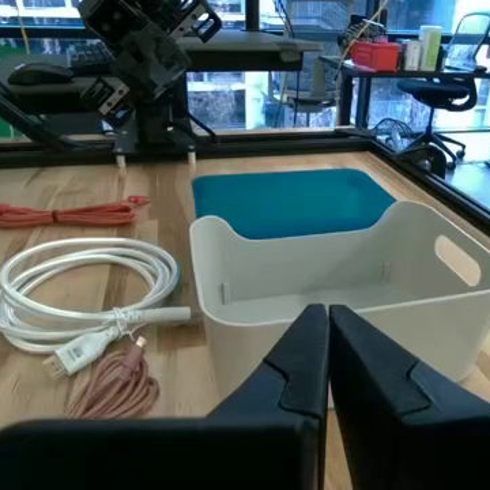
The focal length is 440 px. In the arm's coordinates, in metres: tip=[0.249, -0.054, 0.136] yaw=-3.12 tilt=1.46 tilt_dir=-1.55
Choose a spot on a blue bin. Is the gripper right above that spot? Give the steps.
Blue bin: at (276, 204)
Where the gripper would land: below the image
Error right in the image ≈ -0.025 m
Error up in the image ≈ 0.359 m
Image right, in the arm's axes = (cos(yaw), sin(yaw)) = (cos(-3.12), sin(-3.12)) = (-1.000, -0.022)
Image up, in the arm's axes = (-sin(yaw), cos(yaw)) = (0.022, -1.000)
Move = error right × image right + error up × image up = -0.025 × (-1.000, -0.022) + 0.359 × (0.022, -1.000) = (0.033, -0.358) m
Goal = tip + move = (0.249, -0.054) + (0.033, -0.358) = (0.282, -0.412) m
Length of the move = √(0.033² + (-0.358)²) = 0.360 m
Lined up (within 0.02 m)? 0.360 ≥ 0.02, so no
